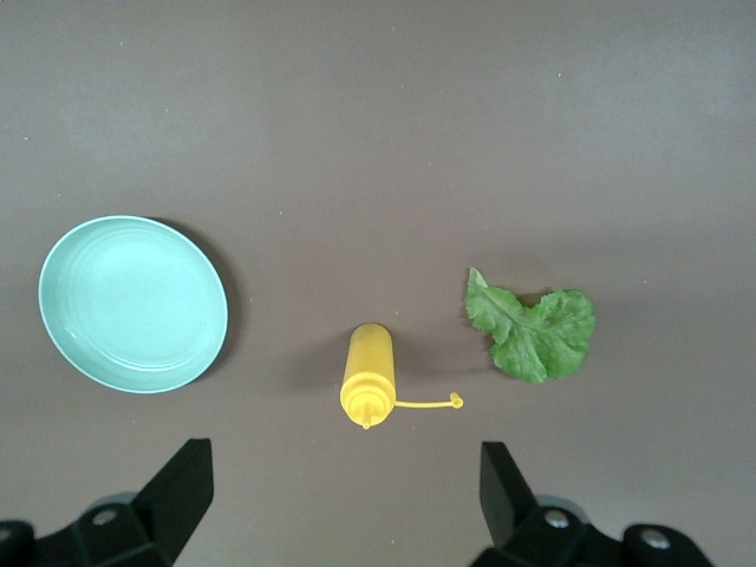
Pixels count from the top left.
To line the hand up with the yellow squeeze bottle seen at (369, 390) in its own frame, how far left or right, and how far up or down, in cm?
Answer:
Right 0.3 centimetres; down 5.2 centimetres.
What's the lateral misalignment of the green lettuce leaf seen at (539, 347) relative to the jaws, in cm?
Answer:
Right 19.3 centimetres.
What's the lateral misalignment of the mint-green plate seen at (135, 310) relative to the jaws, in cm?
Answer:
Left 25.8 centimetres.
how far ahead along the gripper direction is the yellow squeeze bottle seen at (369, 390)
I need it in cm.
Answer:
21.0 centimetres.
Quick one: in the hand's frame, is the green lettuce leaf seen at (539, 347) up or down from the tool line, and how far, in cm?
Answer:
Down 5.1 centimetres.
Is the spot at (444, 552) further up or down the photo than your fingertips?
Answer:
Down.
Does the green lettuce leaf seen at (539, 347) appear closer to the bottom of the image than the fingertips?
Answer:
No.
